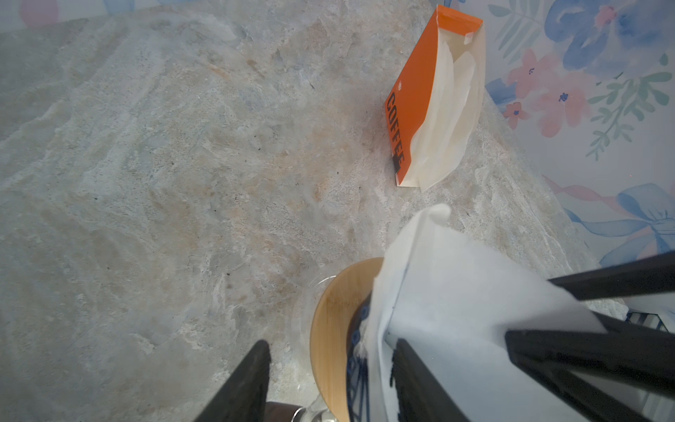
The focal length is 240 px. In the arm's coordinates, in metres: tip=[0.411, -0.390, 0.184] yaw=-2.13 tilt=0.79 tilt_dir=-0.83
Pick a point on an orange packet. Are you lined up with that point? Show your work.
Orange packet: at (409, 110)
Where the gripper would land if it went straight down: (308, 332)
Gap right in the image: about 0.127 m
Gap up in the image: about 0.215 m
Image right, in the arm's axes = (cos(yaw), sin(yaw)) = (cos(-2.13), sin(-2.13)) = (-0.531, -0.848)
Image up, in the arm's axes = (-sin(yaw), cos(yaw)) = (0.848, -0.531)
Move = gap right * image right + gap up * image up = 0.127 * (-0.531, -0.848) + 0.215 * (0.848, -0.531) = (0.115, -0.222) m
Goal = tip + move = (0.411, -0.390) + (0.115, -0.222) = (0.526, -0.612) m
Distance to move = sqrt(0.115^2 + (-0.222)^2) = 0.250 m
Lined up (within 0.02 m)? 0.250 >= 0.02, so no
